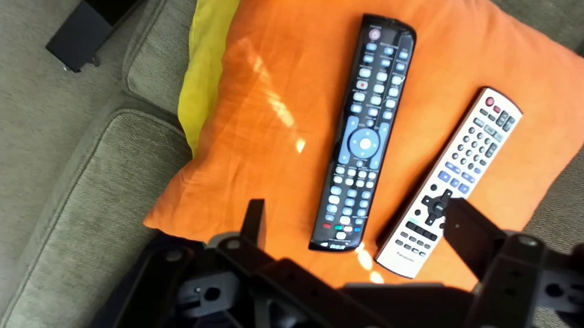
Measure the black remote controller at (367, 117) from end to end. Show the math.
Physical span ≈ 20.0 cm
Opposite edges: (336, 251), (391, 19)
Span in pixels = √((391 - 336)² + (251 - 19)²) = 238 px
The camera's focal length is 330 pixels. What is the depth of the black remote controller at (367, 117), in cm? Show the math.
Distance from the camera = focal length × physical span / span in pixels = 330 × 20.0 / 238 = 27.7 cm
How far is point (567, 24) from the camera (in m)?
0.500
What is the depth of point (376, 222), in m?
0.331
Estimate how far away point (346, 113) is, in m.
0.277
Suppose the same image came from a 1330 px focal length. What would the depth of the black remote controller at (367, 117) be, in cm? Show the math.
Distance from the camera = focal length × physical span / span in pixels = 1330 × 20.0 / 238 = 111.8 cm
